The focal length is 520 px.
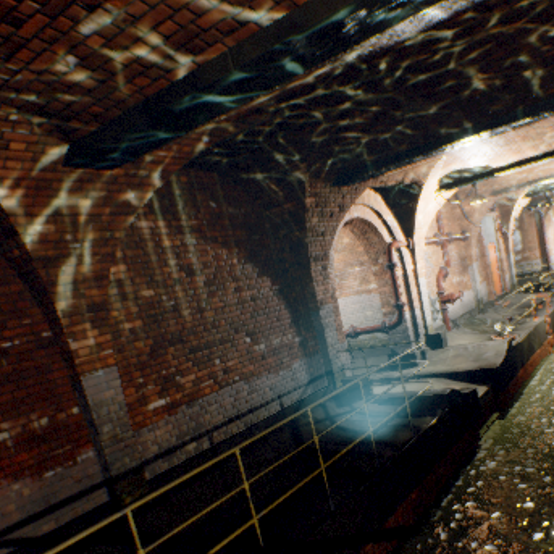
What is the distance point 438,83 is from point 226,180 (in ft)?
12.3

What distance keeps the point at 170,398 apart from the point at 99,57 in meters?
4.37

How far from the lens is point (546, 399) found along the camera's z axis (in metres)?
15.3

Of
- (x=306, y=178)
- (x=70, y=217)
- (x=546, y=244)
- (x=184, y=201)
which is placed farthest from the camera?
(x=546, y=244)

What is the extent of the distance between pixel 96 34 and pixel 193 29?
2.11ft

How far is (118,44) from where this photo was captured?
411 centimetres

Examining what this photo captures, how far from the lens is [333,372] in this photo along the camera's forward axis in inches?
394

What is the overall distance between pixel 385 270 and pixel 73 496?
983 centimetres

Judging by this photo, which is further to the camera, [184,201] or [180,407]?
[184,201]

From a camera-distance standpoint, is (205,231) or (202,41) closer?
(202,41)

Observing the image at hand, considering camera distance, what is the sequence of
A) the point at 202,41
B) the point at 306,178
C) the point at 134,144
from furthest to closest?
the point at 306,178 → the point at 134,144 → the point at 202,41

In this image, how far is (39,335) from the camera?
239 inches

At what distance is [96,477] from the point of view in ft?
20.0

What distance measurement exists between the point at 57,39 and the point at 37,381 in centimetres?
353

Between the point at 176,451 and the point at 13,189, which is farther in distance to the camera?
the point at 176,451

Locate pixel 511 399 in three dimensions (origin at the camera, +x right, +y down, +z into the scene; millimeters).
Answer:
(5951, 3105, 12169)

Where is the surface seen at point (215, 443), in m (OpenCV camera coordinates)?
(-0.90, 2.52, 7.58)

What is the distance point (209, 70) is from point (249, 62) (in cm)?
38

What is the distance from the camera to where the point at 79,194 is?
5.92 m

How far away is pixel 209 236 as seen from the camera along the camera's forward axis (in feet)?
27.8

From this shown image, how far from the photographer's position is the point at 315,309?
1005 cm

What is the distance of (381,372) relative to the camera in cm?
1386

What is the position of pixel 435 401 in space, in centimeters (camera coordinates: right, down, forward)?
(291, 228, 893)
